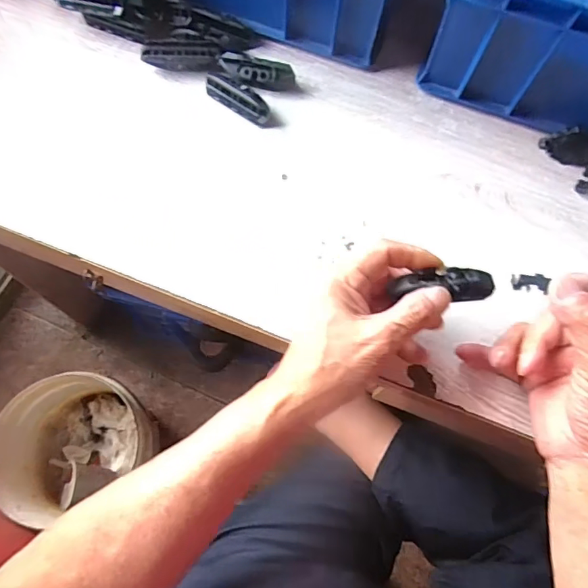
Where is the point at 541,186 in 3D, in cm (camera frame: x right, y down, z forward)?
(22.8, -9.9, 42.7)

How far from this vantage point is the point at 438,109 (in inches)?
17.80

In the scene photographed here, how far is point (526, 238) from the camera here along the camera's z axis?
1.347 ft

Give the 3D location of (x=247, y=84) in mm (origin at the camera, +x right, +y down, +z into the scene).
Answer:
(-44, -199, 439)

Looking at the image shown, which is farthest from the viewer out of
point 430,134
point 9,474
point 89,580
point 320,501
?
point 9,474

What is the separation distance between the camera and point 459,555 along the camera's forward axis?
49.4cm

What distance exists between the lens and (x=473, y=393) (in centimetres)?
35.8

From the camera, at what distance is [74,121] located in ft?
1.434

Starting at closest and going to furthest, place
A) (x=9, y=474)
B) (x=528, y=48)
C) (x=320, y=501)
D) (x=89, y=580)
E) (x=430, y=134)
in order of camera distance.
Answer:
(x=89, y=580)
(x=528, y=48)
(x=430, y=134)
(x=320, y=501)
(x=9, y=474)

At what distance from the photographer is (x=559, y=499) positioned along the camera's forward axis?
29.4 cm

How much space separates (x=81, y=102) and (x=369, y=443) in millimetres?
467

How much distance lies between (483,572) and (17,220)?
1.832 ft

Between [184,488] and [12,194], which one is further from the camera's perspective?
[12,194]

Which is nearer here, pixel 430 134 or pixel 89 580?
pixel 89 580

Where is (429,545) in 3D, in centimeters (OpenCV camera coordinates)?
(14.8, 27.5, 50.6)

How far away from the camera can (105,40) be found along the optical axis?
457mm

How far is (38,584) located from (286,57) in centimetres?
46.7

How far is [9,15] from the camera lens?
46.2 centimetres

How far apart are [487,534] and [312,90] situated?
490 mm

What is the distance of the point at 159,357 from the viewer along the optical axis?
1.099 meters

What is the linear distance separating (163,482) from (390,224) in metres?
0.269

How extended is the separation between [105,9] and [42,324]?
89.9cm

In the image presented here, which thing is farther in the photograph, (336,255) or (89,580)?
(336,255)
